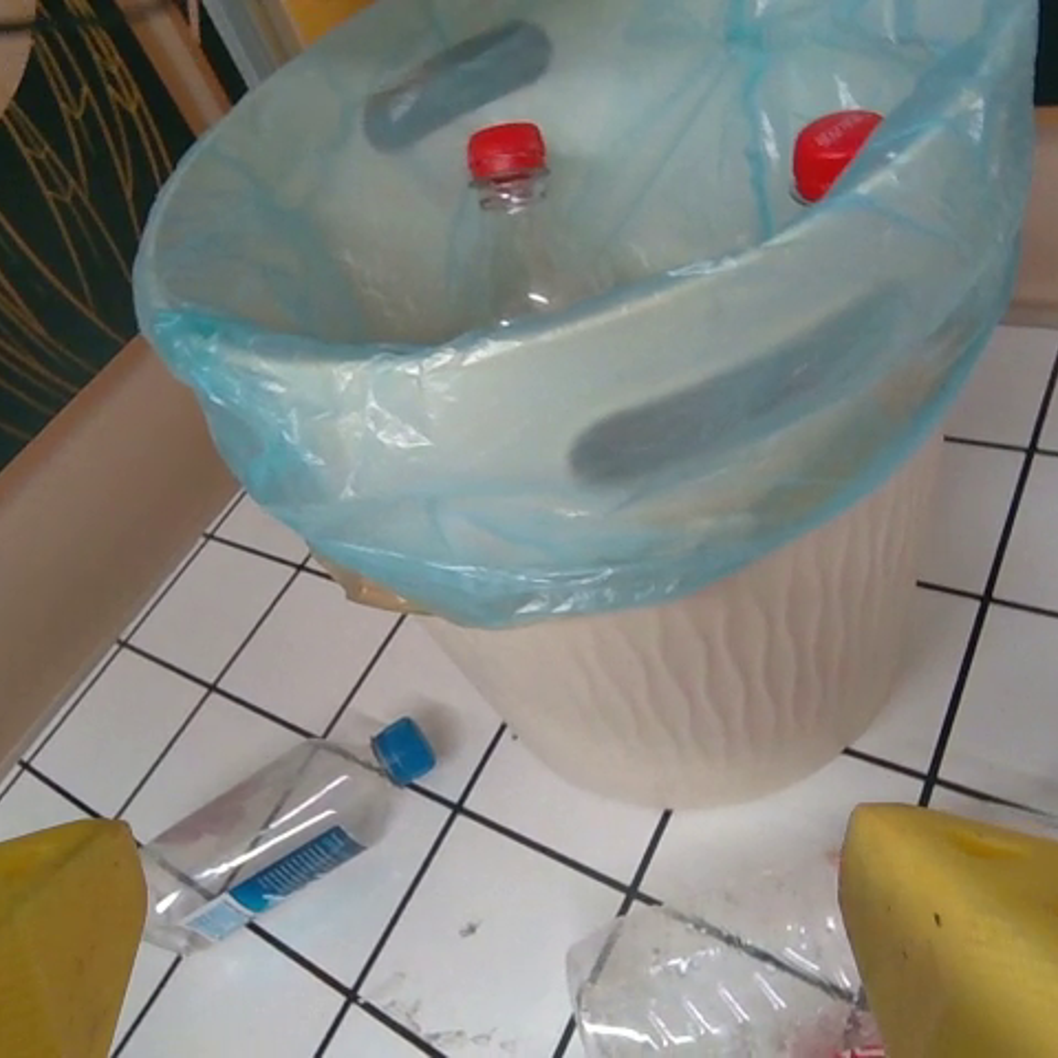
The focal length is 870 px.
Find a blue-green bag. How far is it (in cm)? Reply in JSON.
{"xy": [424, 474], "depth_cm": 20.5}
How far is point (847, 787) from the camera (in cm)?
38.9
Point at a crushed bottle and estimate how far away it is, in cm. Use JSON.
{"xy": [710, 984], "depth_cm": 36.0}
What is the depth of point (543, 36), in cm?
36.5
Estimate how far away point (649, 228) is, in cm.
38.9
